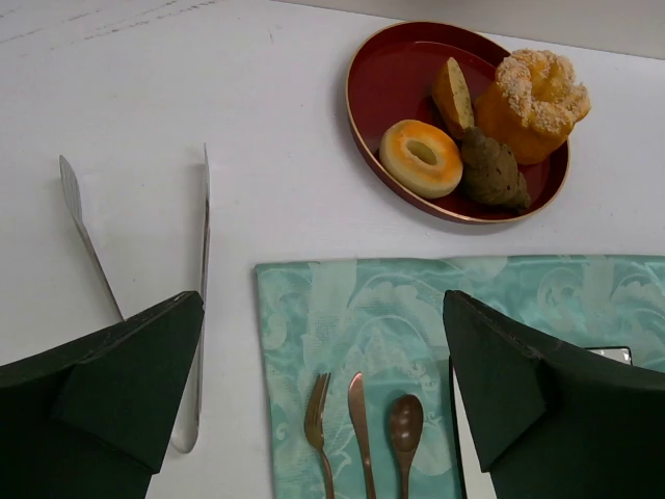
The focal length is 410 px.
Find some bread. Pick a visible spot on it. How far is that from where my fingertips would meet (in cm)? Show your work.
Where the fingertips would meet: at (319, 299), depth ≈ 14.9 cm
Bread: at (451, 96), depth ≈ 47.7 cm
Ahead = object depth - fingertip depth = 47.7 - 14.9 = 32.8 cm
Right of the fingertips ≈ 14.3 cm
Down from the fingertips ≈ -20.4 cm
Straight-line distance = √(ahead² + right² + down²) = √(32.8² + 14.3² + (-20.4)²) = 41.2 cm
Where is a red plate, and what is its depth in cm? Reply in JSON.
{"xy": [393, 70], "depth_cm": 52.8}
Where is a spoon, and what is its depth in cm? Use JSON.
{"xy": [405, 425], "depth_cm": 35.2}
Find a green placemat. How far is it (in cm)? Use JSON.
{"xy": [347, 317], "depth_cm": 38.6}
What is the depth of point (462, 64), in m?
0.562
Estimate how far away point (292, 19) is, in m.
0.521
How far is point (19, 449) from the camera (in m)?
0.067
